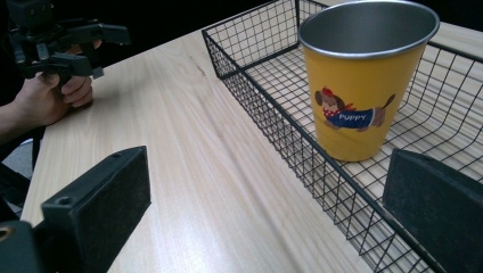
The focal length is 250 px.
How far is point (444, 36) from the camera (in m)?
0.329
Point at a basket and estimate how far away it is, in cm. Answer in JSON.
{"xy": [444, 125], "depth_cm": 23.2}
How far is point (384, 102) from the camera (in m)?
0.166
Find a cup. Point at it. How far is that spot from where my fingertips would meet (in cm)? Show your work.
Where the fingertips would meet: at (260, 155), depth ~ 11.2 cm
Cup: at (365, 38), depth ~ 20.5 cm
Ahead = object depth - fingertip depth = 20.5 - 11.2 = 9.3 cm
Right of the fingertips ~ 9.5 cm
Down from the fingertips ~ -9.1 cm
Distance = sqrt(ahead**2 + right**2 + down**2) = sqrt(9.3**2 + 9.5**2 + (-9.1)**2) = 16.1 cm
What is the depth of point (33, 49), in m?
0.305
